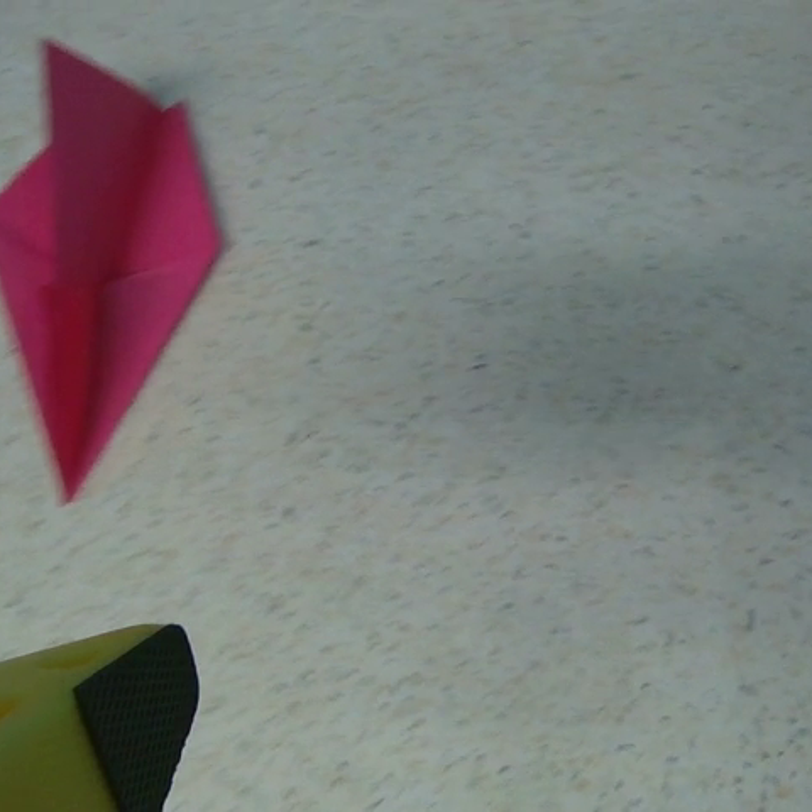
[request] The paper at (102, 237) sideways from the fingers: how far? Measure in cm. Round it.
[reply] Left 18 centimetres
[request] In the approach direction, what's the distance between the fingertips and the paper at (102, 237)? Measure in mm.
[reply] 232 millimetres
